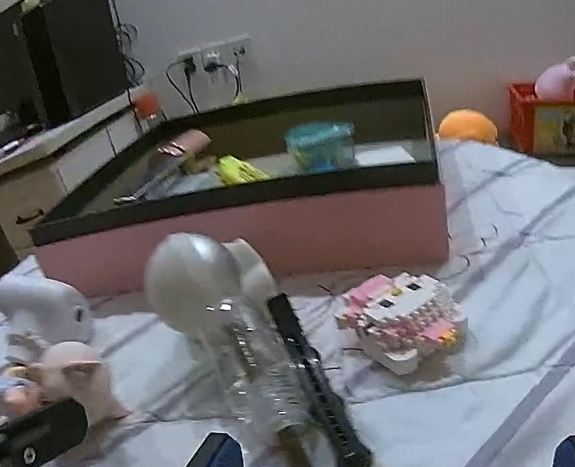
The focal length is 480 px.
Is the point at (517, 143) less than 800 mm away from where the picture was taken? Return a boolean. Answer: False
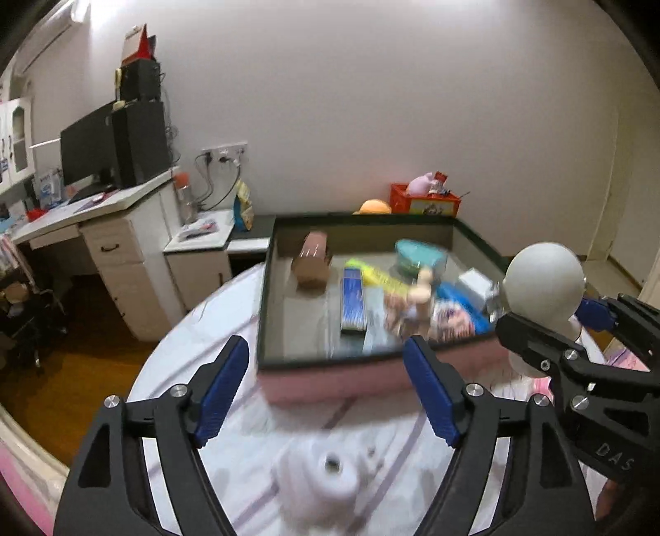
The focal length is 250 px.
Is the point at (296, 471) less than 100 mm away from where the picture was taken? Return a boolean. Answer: False
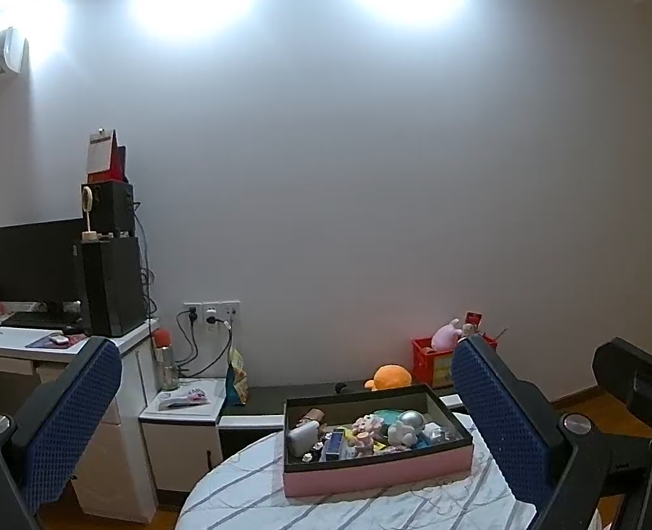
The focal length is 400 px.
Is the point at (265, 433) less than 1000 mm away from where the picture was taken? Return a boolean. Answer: False
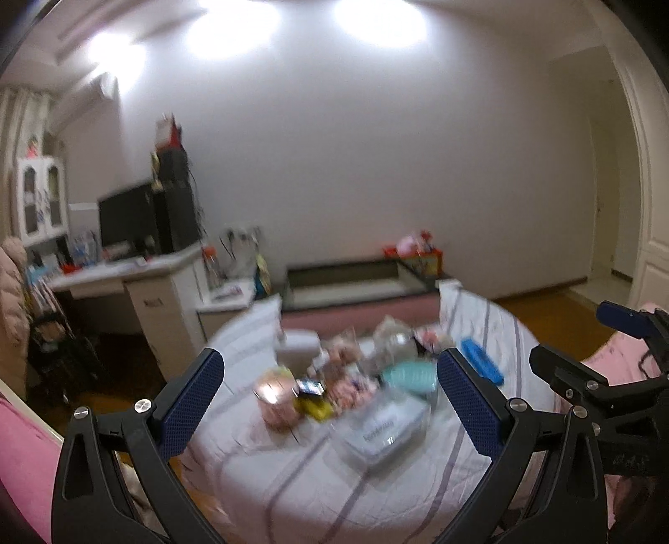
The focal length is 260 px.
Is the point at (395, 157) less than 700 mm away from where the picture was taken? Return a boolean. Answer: False
